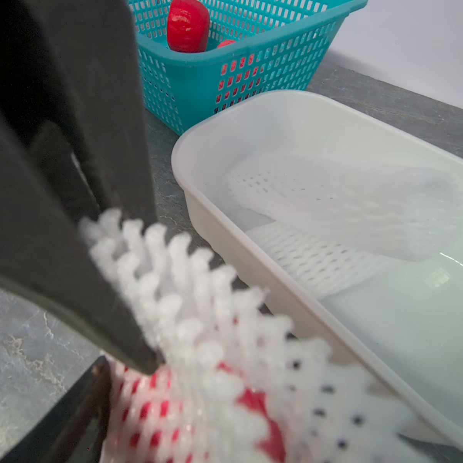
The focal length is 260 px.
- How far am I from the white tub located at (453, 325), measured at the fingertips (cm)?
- ~19.0 cm
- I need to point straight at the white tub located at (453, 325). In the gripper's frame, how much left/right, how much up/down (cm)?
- right by 17.1 cm, down by 4.8 cm
